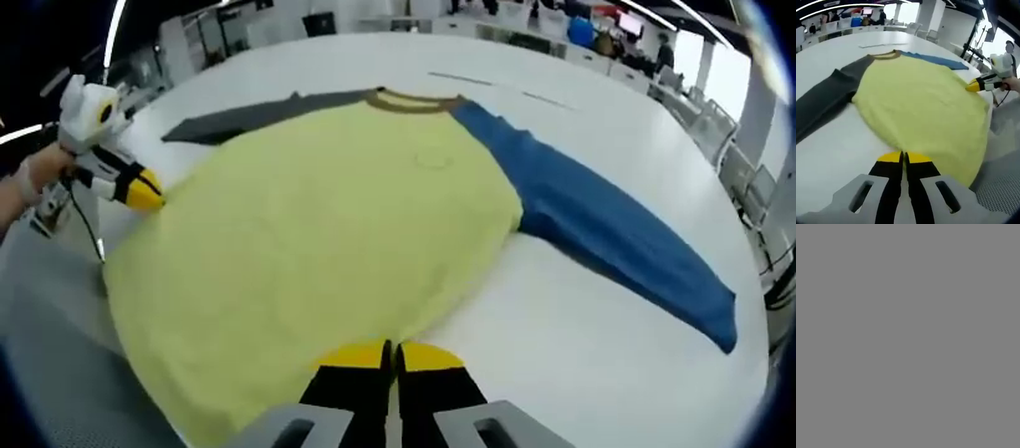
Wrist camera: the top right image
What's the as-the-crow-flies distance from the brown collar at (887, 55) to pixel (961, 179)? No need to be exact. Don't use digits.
Forty-one centimetres

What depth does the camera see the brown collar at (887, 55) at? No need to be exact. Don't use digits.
Thirty-two centimetres

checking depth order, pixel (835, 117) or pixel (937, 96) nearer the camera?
Pixel (835, 117)

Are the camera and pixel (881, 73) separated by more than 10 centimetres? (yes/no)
Yes

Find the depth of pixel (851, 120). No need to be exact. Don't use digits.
Fourteen centimetres

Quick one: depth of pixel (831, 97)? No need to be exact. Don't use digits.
Fifteen centimetres

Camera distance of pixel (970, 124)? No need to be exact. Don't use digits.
Nineteen centimetres

